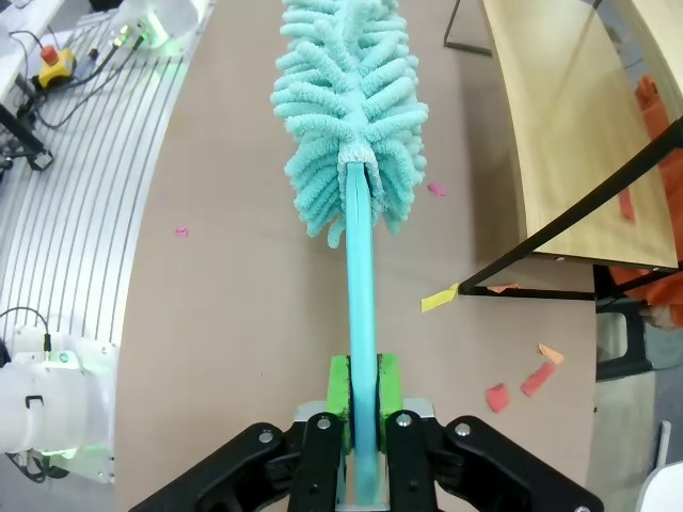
the shelf located at (566, 128) distance from viewpoint (millimeters) ... 275
proximity winner the duster located at (347, 128) vs pixel (147, 446) ... duster located at (347, 128)
pixel (48, 255) range from camera (millimeters) ... 602
more distant: pixel (225, 433) or pixel (86, 175) ... pixel (86, 175)
pixel (466, 380) camera range (millimeters) ... 390
